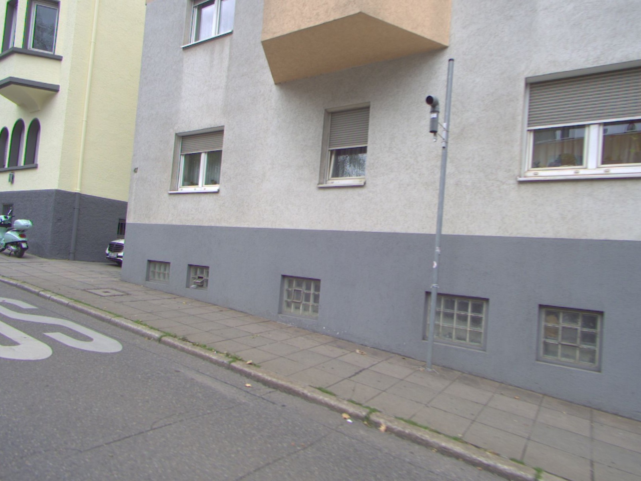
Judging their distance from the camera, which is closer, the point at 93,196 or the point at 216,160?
the point at 216,160

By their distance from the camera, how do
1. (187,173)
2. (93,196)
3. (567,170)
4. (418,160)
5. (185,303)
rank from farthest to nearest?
(93,196) → (187,173) → (185,303) → (418,160) → (567,170)

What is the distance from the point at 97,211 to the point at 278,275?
373 inches

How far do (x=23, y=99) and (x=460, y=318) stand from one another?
15.8 m

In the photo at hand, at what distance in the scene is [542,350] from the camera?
4871 mm

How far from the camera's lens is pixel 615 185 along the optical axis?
454 cm

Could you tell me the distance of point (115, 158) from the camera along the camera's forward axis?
14421mm

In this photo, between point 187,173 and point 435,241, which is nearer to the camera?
point 435,241

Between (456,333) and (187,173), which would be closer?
(456,333)

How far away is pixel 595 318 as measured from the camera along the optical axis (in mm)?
4589

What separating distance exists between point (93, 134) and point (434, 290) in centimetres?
1306

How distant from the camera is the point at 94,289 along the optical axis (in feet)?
29.0

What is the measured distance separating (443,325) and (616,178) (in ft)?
9.26

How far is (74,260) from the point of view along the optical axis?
13.3 meters

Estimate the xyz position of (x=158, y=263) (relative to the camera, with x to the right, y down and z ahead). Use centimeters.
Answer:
(-384, 54, 968)

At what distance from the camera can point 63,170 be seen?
43.1ft

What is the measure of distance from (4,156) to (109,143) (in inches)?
211

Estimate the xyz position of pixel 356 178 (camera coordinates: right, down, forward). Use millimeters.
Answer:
(639, -1021, 6815)

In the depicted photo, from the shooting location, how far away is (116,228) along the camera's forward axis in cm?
1442

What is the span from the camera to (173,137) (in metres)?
9.58

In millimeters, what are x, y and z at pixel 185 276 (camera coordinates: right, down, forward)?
(-2948, 769, 8916)

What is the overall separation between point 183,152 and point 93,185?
612 cm

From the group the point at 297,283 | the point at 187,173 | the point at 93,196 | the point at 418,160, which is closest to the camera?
the point at 418,160
